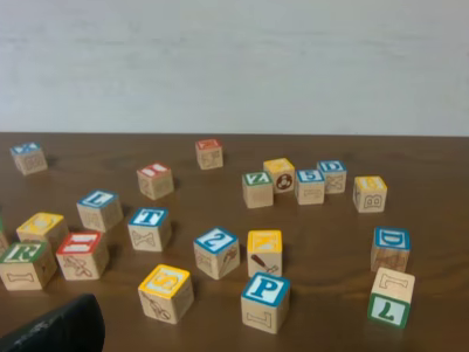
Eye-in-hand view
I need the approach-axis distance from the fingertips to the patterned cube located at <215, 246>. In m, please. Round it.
Approximately 0.21m.
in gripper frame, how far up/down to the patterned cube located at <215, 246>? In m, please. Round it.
The TCP, moving up or down in the tool frame to center on the patterned cube located at <215, 246>, needs to go 0.11m down.
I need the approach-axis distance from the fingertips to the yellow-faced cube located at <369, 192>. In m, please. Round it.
Approximately 0.32m.
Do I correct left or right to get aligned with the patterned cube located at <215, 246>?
Left, judging by the image.
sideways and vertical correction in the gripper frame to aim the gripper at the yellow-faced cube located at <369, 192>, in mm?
The gripper should go 87mm to the right and 106mm down.
